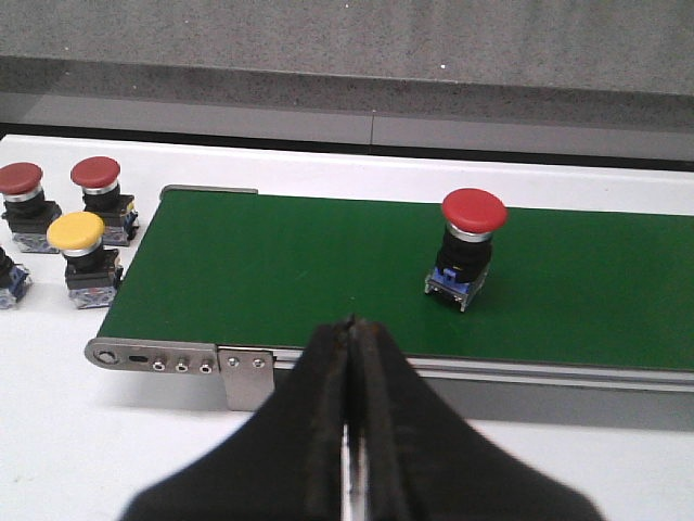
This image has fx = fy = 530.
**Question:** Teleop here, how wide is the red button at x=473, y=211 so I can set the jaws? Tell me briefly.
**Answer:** Just about 3.9cm.

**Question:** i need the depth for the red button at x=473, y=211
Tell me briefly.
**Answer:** Around 32.5cm.

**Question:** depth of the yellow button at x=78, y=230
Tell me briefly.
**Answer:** Estimated at 38.5cm.

